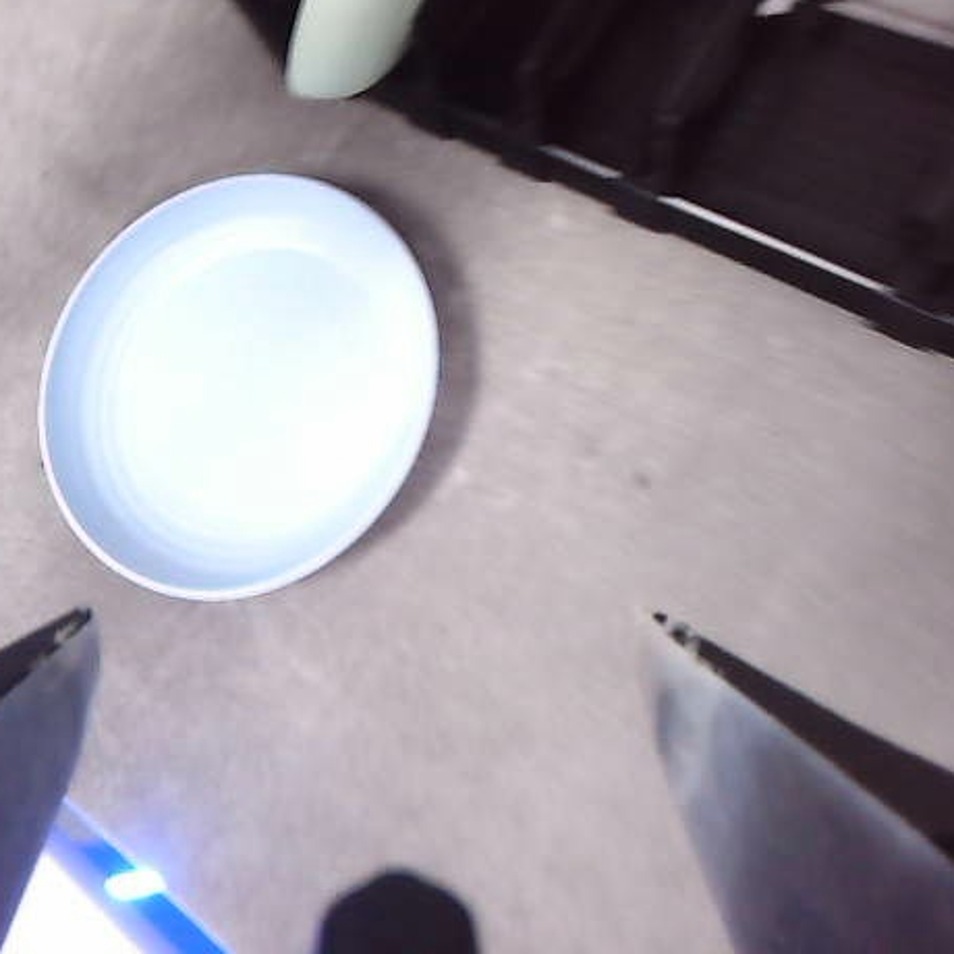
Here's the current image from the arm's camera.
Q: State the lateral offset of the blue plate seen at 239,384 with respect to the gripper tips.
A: 6.8 cm left.
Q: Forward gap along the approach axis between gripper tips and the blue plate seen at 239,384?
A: 30.9 cm.
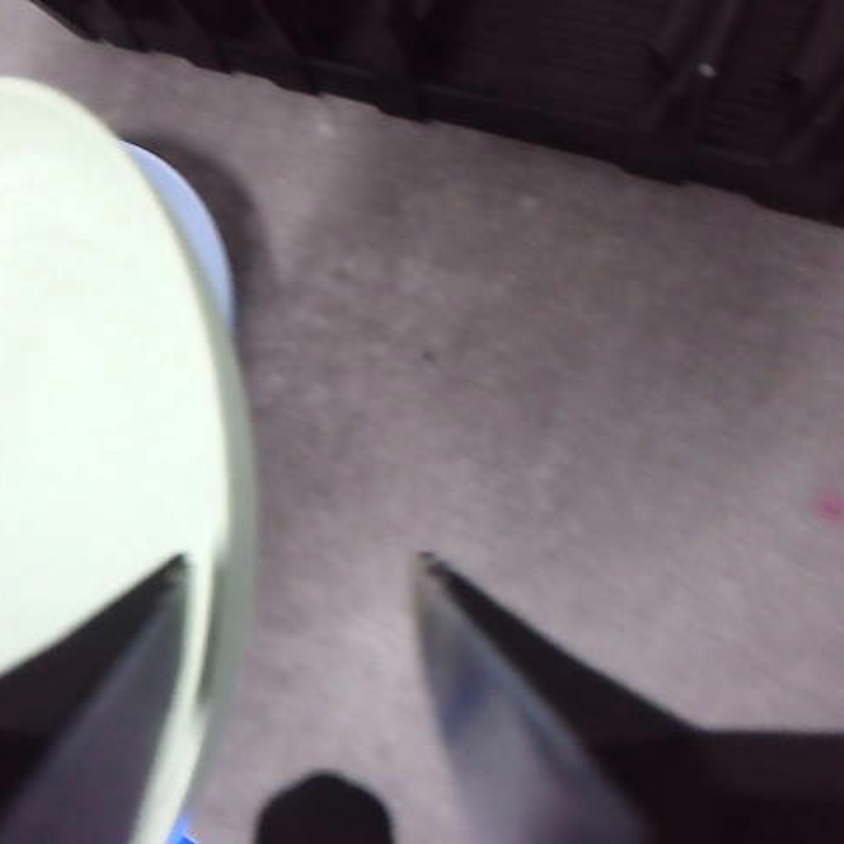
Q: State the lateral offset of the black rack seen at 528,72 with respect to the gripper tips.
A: 9.1 cm right.
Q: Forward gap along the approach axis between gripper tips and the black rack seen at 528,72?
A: 25.0 cm.
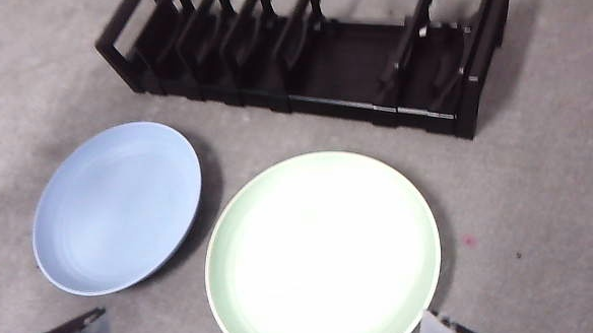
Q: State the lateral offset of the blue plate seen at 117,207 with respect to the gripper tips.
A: 17.2 cm left.
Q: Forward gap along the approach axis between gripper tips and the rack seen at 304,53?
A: 41.4 cm.
